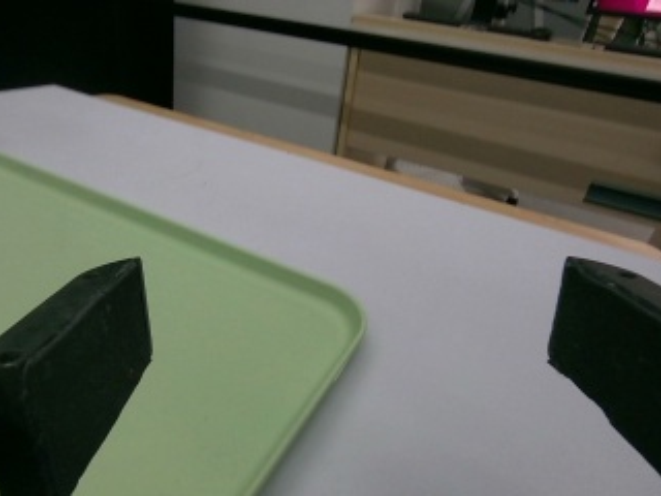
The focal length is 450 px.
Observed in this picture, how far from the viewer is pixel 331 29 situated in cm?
114.9

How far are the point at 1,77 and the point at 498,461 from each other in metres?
1.41

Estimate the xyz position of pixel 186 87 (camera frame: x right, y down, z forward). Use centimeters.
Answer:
(-56.2, -62.6, 172.5)

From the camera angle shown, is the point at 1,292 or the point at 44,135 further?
the point at 44,135

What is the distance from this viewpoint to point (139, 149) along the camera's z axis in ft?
1.49

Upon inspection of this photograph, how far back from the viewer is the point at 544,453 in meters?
0.20

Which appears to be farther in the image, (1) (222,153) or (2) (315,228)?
(1) (222,153)

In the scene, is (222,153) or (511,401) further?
(222,153)

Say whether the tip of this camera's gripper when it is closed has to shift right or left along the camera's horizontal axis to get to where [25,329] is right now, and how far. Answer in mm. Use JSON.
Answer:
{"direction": "left", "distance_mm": 48}

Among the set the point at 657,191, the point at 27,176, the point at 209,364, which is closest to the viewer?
the point at 209,364

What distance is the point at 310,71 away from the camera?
1.48 metres

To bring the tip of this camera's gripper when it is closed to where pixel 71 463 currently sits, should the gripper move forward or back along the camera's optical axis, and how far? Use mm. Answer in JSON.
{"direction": "back", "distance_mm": 49}

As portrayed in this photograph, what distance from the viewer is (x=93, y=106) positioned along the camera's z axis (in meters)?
0.57

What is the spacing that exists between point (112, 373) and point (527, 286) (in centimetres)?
30.5

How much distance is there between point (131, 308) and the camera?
8.3 centimetres

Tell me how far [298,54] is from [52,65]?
0.73m

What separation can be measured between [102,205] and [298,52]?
4.282 feet

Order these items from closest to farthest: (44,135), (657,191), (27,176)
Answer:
(27,176), (44,135), (657,191)

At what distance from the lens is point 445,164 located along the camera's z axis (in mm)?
1430

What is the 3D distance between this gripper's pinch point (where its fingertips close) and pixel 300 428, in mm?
95

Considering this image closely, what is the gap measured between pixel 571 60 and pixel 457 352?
1.12 metres

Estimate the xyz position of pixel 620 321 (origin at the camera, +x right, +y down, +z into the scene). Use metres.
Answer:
(0.053, 0.013, 0.083)

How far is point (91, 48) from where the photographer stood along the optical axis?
1261mm

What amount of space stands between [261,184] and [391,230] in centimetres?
13.1

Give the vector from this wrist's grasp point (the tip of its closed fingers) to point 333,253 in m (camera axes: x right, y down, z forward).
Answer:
(-0.002, -0.005, 0.212)

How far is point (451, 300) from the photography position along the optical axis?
29.3 cm

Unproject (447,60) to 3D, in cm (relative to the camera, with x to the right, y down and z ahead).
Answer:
(27.0, -43.4, 105.2)
